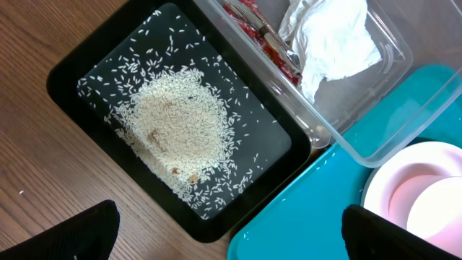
[request] What lateral offset separates the red wrapper @ [261, 36] from the gripper's fingertips? Round it.
[reply] 3 centimeters right.
[request] left shift needed to align gripper with the black tray @ [72, 65]? (Y/N)
[reply] Y.
[request] How much farther forward along the gripper's axis is the red wrapper @ [261, 36] than the fingertips? Round it.
[reply] 21 centimeters.
